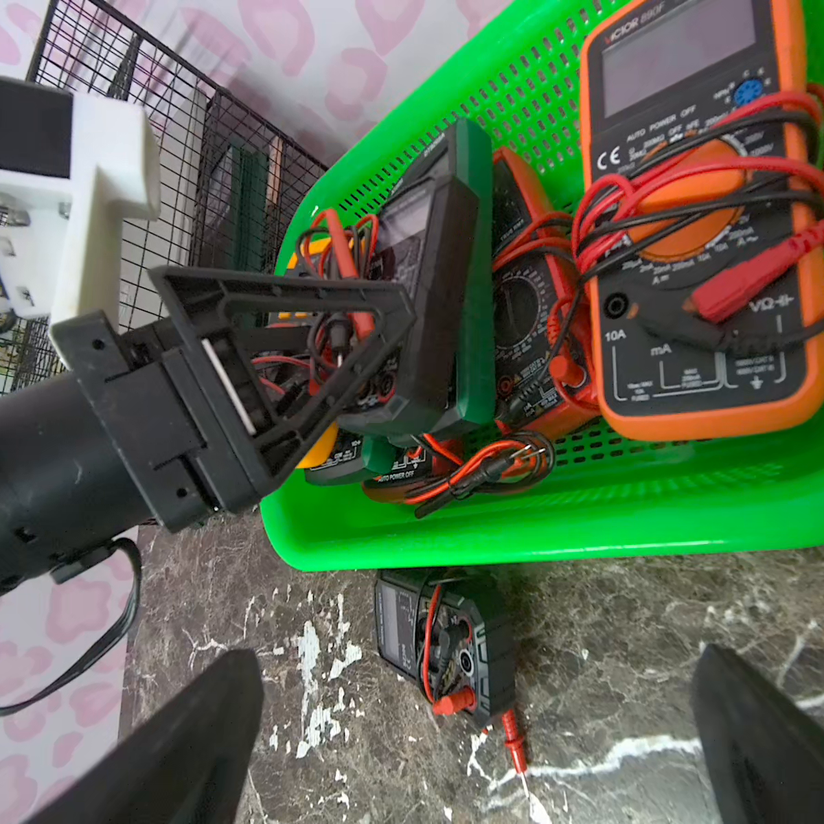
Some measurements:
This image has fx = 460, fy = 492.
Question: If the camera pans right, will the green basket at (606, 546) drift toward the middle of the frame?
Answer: yes

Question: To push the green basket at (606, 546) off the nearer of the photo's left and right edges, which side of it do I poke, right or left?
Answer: left

